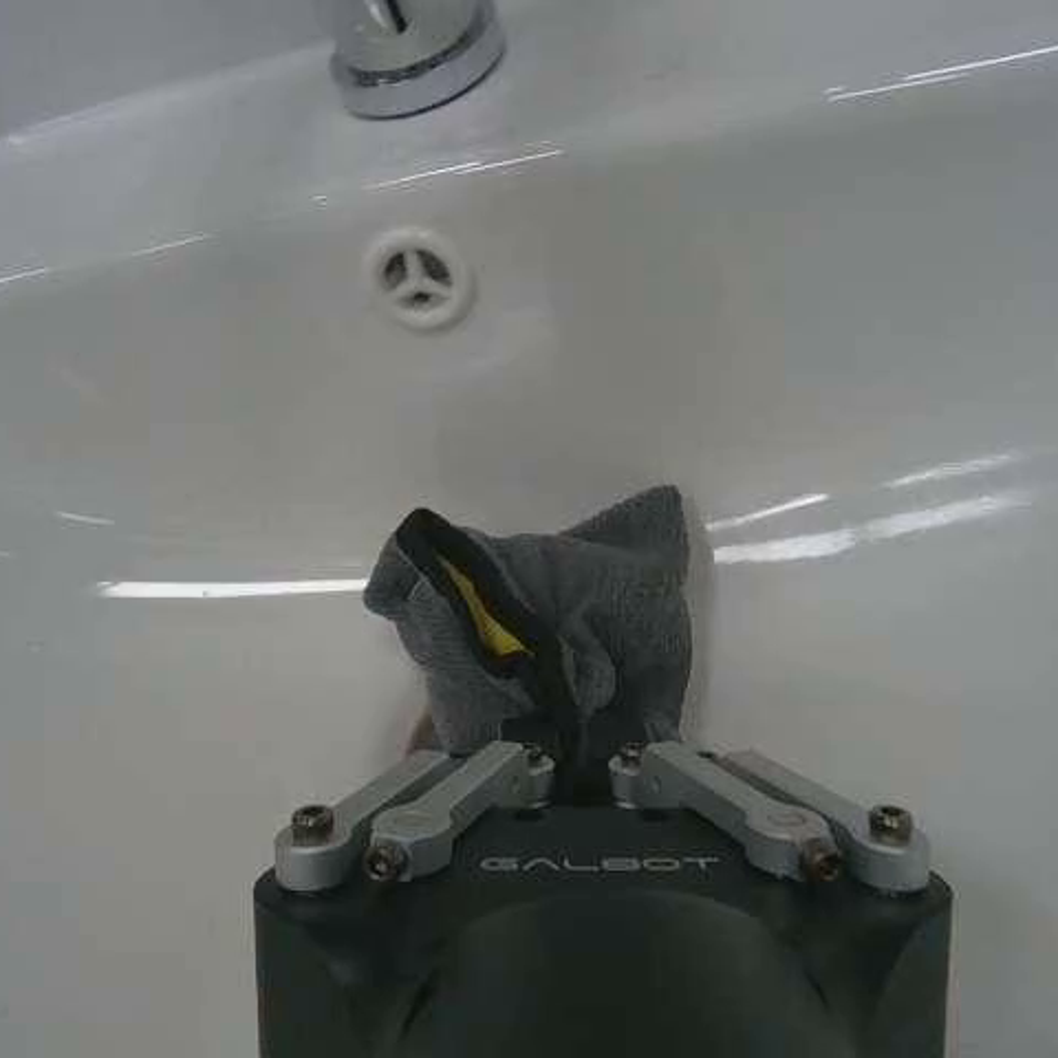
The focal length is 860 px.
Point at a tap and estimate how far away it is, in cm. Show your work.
Location: (417, 45)
Edges: (331, 60), (499, 60)
Span in the image = 499 - 331 = 168 px
Real span: about 4.8 cm
Depth = focal length * real span / span in the image = 860 * 4.8 / 168 = 24.6 cm
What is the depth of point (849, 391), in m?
0.228
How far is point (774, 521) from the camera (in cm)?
24.5
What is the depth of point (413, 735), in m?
0.259
